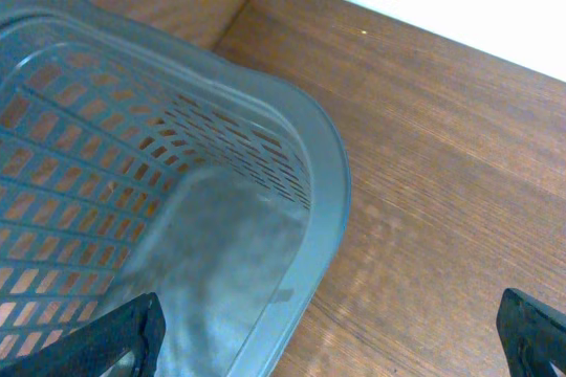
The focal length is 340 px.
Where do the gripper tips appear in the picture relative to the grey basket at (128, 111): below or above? Below.
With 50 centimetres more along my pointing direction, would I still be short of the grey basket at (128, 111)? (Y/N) N.
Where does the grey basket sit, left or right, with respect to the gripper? Left.
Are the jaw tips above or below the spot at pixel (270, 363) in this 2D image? Above.
